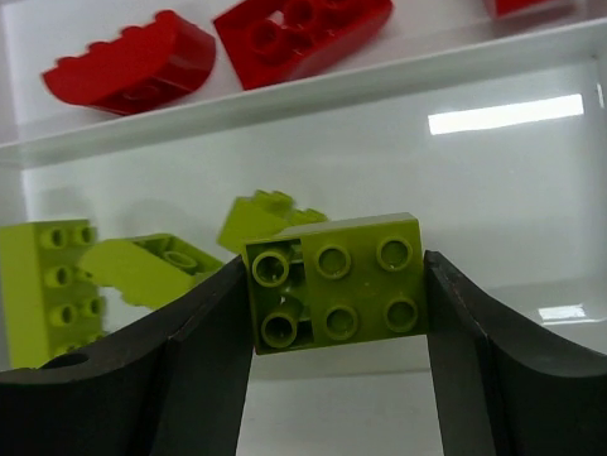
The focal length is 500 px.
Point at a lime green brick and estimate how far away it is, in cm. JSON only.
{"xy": [157, 268], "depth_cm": 18.5}
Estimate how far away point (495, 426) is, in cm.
7.3
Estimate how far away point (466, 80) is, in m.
0.19
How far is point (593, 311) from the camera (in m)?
0.18
